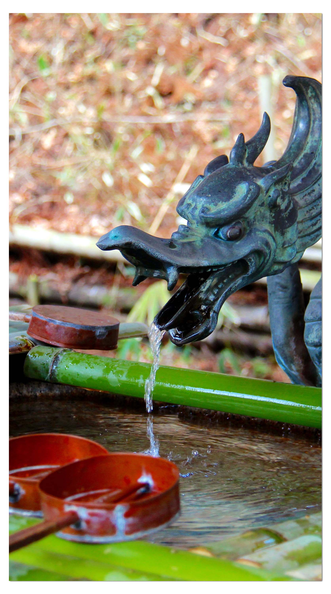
[request] Say the depth of the dragon statue located at (246, 240). A rough figure will do.
[reply] 0.84 metres
[request] How far into the scene is the red lacquered ladle located at (106, 499), counting from the camera? A rough figure will do.
[reply] 0.69 metres
[request] Report the depth value at pixel (260, 479). A rough figure will do.
[reply] 0.84 metres
[request] Camera distance of pixel (249, 241)? A rough figure will do.
[reply] 0.84 metres
[request] How far back from the lens is pixel (55, 459)? A rough figure will do.
[reply] 0.76 metres
[request] how about pixel (311, 473), is it farther than 0.4 metres from the camera
[reply] yes
[request] Let me check the distance from the red lacquered ladle located at (106, 499) to the dragon statue located at (246, 240). A rough figure will do.
[reply] 0.27 metres
